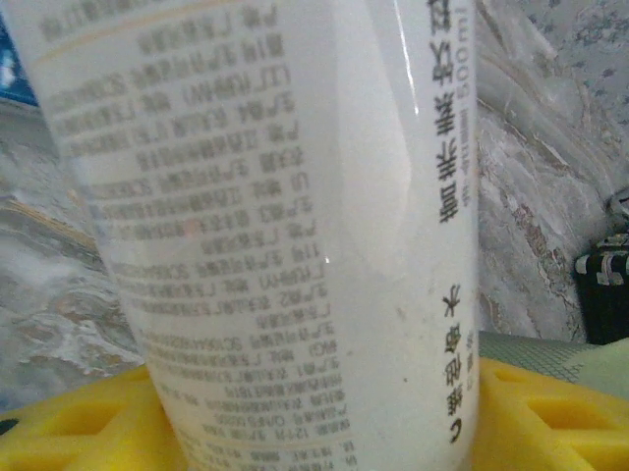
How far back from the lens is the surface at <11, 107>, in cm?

18.2 cm

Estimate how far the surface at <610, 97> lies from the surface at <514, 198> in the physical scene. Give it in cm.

23.6 cm

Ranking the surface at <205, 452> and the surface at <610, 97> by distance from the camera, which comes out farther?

the surface at <610, 97>

